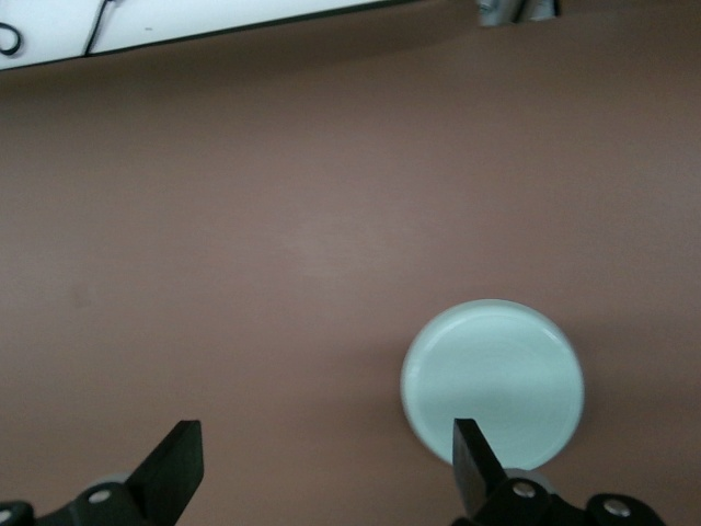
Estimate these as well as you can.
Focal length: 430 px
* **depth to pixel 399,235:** 45.2 centimetres
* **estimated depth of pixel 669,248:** 41.9 centimetres
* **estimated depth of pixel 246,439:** 46.5 centimetres
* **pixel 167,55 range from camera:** 49.1 centimetres
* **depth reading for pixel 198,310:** 47.6 centimetres
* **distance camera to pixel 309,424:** 45.8 centimetres
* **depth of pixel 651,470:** 41.7 centimetres
